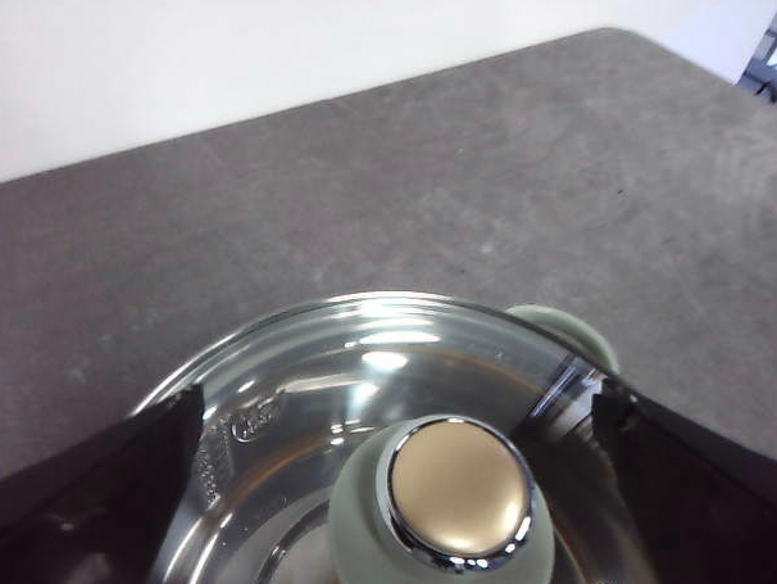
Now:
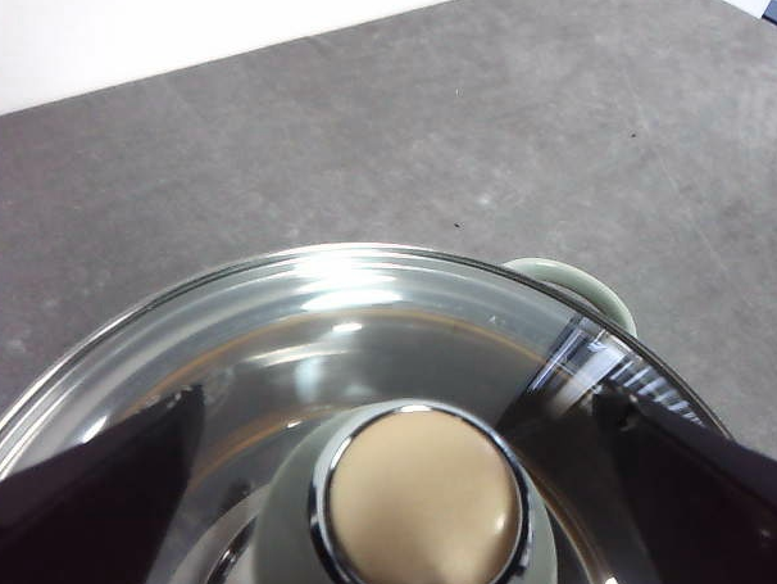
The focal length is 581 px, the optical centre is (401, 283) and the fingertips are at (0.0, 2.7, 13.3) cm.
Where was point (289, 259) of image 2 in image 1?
[334, 306]
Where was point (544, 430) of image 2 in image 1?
[543, 453]
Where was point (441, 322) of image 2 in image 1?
[458, 358]
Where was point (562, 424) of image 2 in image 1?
[559, 446]
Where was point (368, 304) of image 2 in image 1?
[398, 342]
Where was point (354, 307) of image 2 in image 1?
[387, 344]
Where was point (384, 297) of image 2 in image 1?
[410, 336]
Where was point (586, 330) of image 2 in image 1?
[579, 368]
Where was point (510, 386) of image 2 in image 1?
[514, 413]
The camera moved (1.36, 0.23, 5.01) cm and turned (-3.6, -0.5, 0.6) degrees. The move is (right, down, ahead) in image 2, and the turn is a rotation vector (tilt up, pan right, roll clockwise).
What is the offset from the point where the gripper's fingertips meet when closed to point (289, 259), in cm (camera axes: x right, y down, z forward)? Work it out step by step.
In image 1: (334, 306)
Lens distortion: small
With the camera's turn undone = (334, 306) rotated by (3.6, 0.5, -0.6) degrees = (339, 270)
Parallax in x = 339 - 289 = 50 px
Pixels from centre = 339 - 401 = -62 px
Depth = (focal length * move right - pixels from centre * move ahead) / parallax = (581 * 1.36 - (-62) * 5.01) / 50 = (790.16 - (-310.62)) / 50 = 1100.78 / 50 = 22.0 cm
Right of the camera = (x - centre x) * depth / focal length = (289 - 401) * 22.0 / 581 = -4.2 cm
Down from the camera = (y - centre y) * depth / focal length = (259 - 283) * 22.0 / 581 = -0.9 cm
From the fingertips = (right, down, depth) - fingertips = (-4.2, -0.9, 22.0) - (0.0, 2.7, 13.3) = (-4.2, -3.6, 8.7) cm
If I closed now, would that point be between the fingertips? no
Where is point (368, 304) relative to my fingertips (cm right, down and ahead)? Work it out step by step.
In image 1: (398, 342)
Lens distortion: small
With the camera's turn undone = (398, 342) rotated by (3.6, 0.5, -0.6) degrees = (403, 305)
Parallax in x = 403 - 368 = 35 px
Pixels from centre = 403 - 401 = 2 px
Depth = (focal length * move right - pixels from centre * move ahead) / parallax = (581 * 1.36 - 2 * 5.01) / 35 = (790.16 - 10.02) / 35 = 780.14 / 35 = 22.3 cm
Right of the camera = (x - centre x) * depth / focal length = (368 - 401) * 22.3 / 581 = -1.3 cm
Down from the camera = (y - centre y) * depth / focal length = (304 - 283) * 22.3 / 581 = 0.8 cm
From the fingertips = (right, down, depth) - fingertips = (-1.3, 0.8, 22.3) - (0.0, 2.7, 13.3) = (-1.3, -1.9, 9.0) cm
If I closed now, would that point be between the fingertips? no
